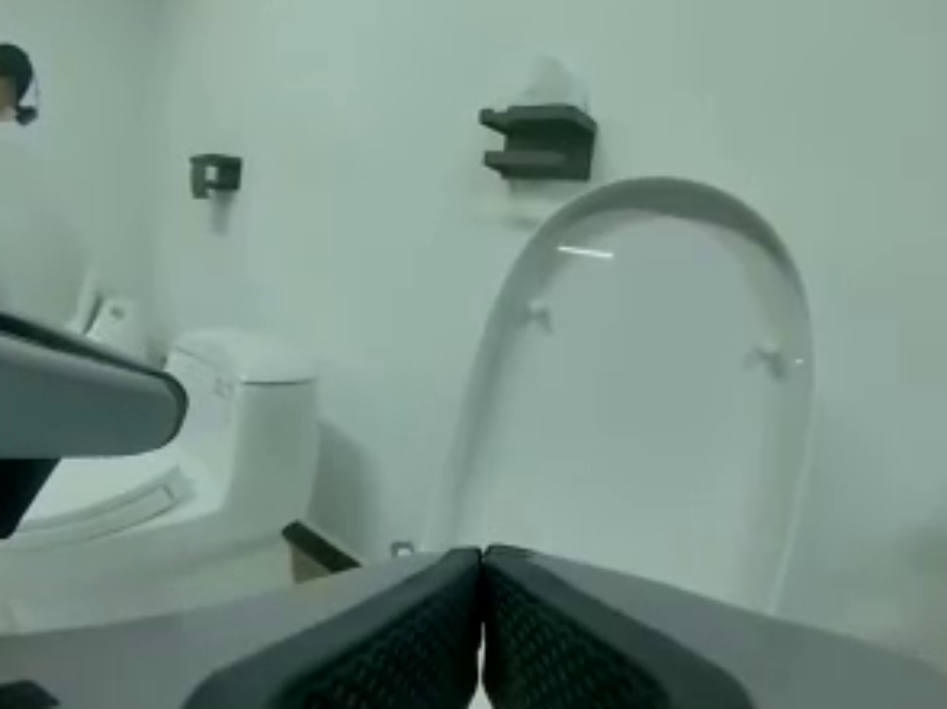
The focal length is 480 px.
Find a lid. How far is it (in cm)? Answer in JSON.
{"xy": [646, 409], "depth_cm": 50.2}
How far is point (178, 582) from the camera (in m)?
0.750
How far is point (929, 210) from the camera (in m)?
0.489
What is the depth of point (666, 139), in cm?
69.2
